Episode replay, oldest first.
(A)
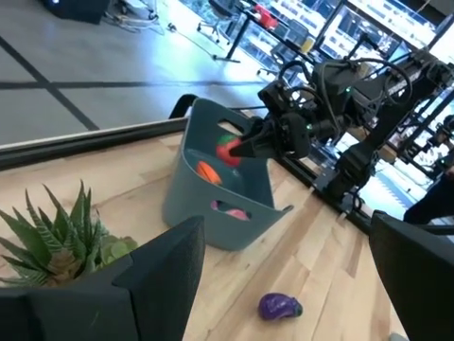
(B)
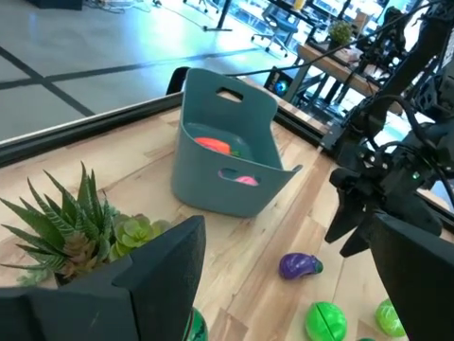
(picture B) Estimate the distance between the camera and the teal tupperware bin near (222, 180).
0.42 m
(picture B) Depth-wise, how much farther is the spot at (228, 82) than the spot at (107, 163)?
0.13 m
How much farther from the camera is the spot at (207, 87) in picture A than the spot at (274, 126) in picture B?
2.84 m
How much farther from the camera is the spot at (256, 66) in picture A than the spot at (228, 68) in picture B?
1.23 m
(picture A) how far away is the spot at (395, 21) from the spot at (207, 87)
2.73 m
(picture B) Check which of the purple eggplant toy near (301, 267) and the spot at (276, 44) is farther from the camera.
The spot at (276, 44)
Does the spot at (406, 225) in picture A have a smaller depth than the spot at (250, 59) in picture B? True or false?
True
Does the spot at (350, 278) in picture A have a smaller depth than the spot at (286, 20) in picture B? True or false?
True
